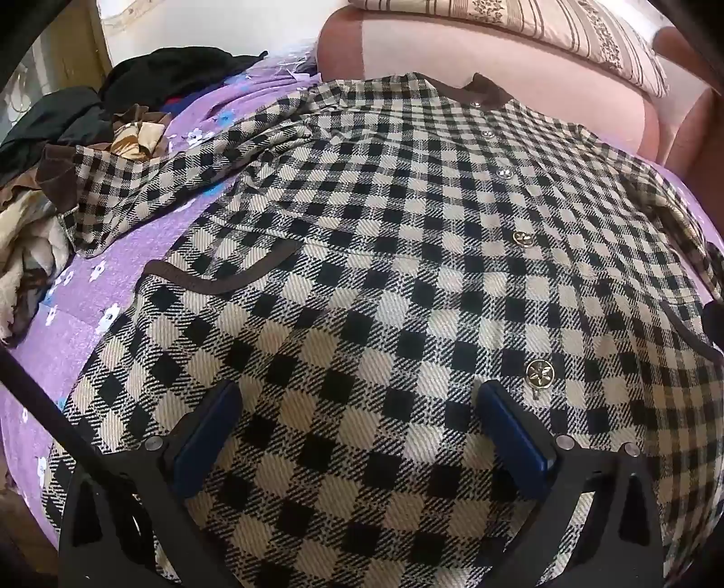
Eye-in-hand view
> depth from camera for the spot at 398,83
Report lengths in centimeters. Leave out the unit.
26.8
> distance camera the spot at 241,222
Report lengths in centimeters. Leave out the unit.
14.5
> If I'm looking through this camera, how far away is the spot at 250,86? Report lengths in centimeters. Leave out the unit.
32.5
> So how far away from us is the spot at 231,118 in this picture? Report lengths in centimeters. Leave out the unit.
28.4
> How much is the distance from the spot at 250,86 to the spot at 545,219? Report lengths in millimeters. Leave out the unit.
460
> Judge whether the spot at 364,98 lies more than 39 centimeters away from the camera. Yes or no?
no
